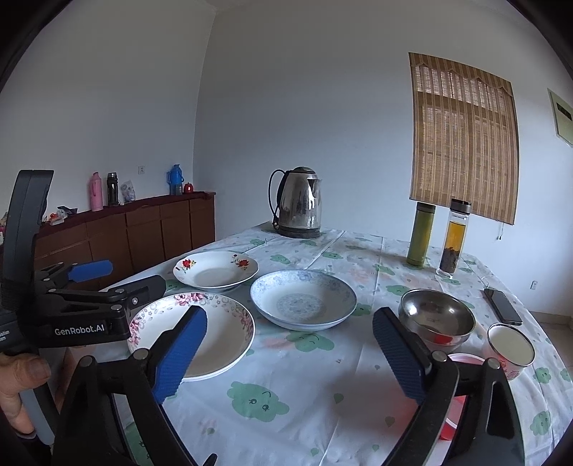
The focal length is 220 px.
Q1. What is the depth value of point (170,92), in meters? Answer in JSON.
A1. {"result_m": 1.906}

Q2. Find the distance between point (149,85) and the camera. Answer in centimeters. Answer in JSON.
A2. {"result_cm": 160.7}

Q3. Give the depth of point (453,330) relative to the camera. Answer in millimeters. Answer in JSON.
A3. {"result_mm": 244}

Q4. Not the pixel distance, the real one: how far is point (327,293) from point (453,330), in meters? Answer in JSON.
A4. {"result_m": 0.239}

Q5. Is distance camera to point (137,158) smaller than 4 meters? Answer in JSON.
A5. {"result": true}

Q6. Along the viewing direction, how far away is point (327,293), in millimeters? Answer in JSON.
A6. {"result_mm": 401}

